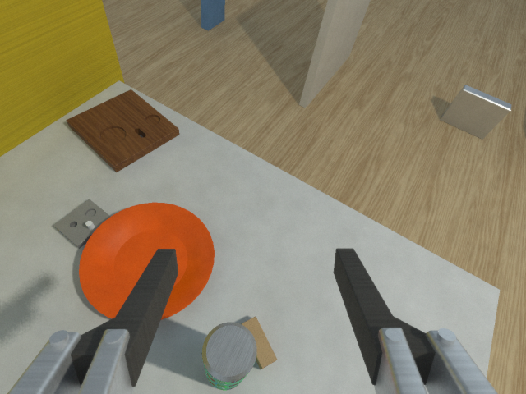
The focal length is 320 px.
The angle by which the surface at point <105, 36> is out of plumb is 0 deg.
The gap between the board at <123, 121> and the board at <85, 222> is 0.067 m.
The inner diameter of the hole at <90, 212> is 0.015 m.
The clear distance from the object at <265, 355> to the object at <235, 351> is 0.012 m.
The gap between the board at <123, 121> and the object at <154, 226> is 0.093 m.
